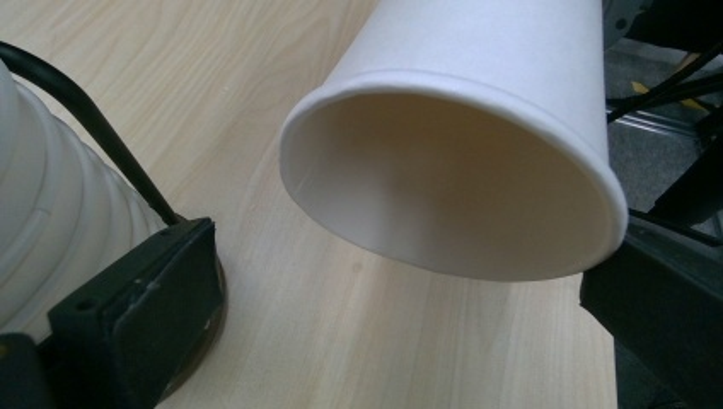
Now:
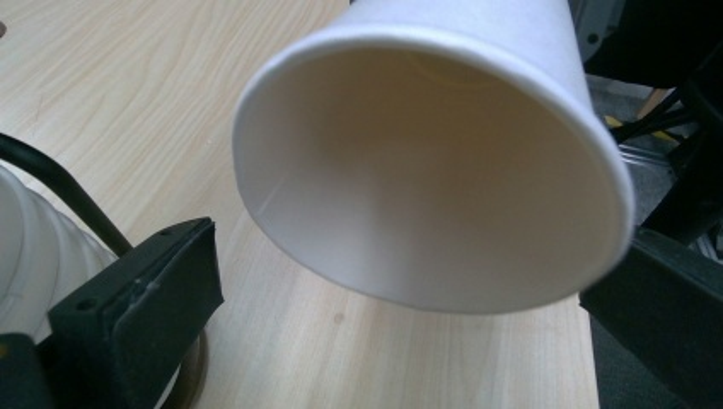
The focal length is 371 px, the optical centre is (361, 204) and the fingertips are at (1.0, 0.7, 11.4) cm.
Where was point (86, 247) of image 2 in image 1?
[110, 177]
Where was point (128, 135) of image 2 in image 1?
[144, 78]
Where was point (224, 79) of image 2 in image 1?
[239, 24]
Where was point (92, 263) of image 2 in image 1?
[116, 194]
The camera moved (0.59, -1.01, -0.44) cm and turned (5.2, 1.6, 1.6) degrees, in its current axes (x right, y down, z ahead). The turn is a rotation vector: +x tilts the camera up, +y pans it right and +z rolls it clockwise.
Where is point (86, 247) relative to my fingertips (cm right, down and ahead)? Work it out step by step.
Same point in image 1: (110, 177)
Lens distortion: small
Without the rotation = (110, 177) rotated by (-5.2, -1.6, -1.6) degrees = (95, 218)
Parallax in y = 218 − 247 = -29 px
Pixels from centre = 218 − 204 = 14 px
Depth = (focal length × move down − pixels from centre × move ahead) ÷ parallax = (371 × (-1.01) − 14 × (-0.44)) ÷ (-29) = (-374.71 − (-6.16)) ÷ (-29) = -368.55 ÷ (-29) = 12.7 cm
Right of the camera = (x − centre x) × depth ÷ focal length = (86 − 361) × 12.7 ÷ 371 = -9.4 cm
Down from the camera = (y − centre y) × depth ÷ focal length = (247 − 204) × 12.7 ÷ 371 = 1.5 cm
From the fingertips = (right, down, depth) − fingertips = (-9.4, 1.5, 12.7) − (1.0, 0.7, 11.4) = (-10.4, 0.8, 1.3) cm
Would the fingertips close on that exact spot? no
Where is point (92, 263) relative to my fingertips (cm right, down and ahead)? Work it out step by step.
Same point in image 1: (116, 194)
Lens distortion: small
Without the rotation = (116, 194) rotated by (-5.2, -1.6, -1.6) degrees = (100, 235)
Parallax in y = 235 − 263 = -28 px
Pixels from centre = 235 − 204 = 31 px
Depth = (focal length × move down − pixels from centre × move ahead) ÷ parallax = (371 × (-1.01) − 31 × (-0.44)) ÷ (-28) = (-374.71 − (-13.64)) ÷ (-28) = -361.07 ÷ (-28) = 12.9 cm
Right of the camera ≈ -9.5 cm
Down from the camera ≈ 2.1 cm
From the fingertips = (right, down, depth) − fingertips = (-9.5, 2.1, 12.9) − (1.0, 0.7, 11.4) = (-10.5, 1.4, 1.5) cm
Would the fingertips close on that exact spot? no
